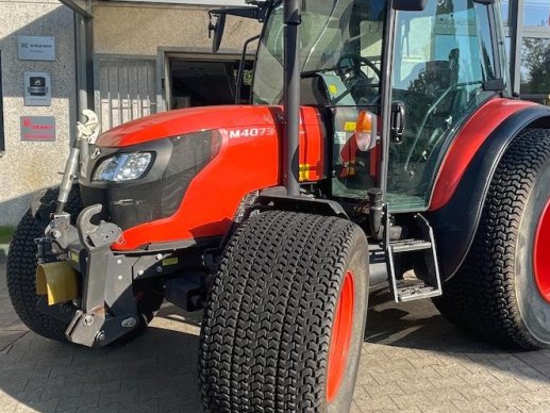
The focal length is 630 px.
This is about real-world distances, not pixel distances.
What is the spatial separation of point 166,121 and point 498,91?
2.26 m

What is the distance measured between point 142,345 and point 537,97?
271 inches

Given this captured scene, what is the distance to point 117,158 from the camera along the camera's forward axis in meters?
3.07

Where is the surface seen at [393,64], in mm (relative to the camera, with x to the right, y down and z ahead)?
(638, -767, 3323)

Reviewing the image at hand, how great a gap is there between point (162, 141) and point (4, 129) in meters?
5.92

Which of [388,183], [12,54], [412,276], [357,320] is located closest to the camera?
[357,320]

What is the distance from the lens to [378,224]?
10.6 ft

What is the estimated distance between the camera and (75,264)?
296cm

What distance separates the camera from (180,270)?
3.18m

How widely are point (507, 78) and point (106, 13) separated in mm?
5523

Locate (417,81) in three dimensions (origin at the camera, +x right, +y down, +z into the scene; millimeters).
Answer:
(841, -738, 3624)

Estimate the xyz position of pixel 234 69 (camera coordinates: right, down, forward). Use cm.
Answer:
(-54, -184, 842)

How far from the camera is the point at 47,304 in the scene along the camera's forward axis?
11.2 feet

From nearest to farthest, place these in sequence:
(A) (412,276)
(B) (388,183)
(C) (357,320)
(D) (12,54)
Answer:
(C) (357,320), (B) (388,183), (A) (412,276), (D) (12,54)

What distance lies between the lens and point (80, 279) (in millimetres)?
3088

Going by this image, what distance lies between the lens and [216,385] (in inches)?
102

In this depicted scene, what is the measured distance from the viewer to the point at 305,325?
253 centimetres

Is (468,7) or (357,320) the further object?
(468,7)

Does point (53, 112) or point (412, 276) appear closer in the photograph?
point (412, 276)

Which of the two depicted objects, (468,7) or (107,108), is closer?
(468,7)

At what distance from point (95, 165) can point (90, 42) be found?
5.37m

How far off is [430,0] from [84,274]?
2425 millimetres

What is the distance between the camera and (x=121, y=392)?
11.7 ft
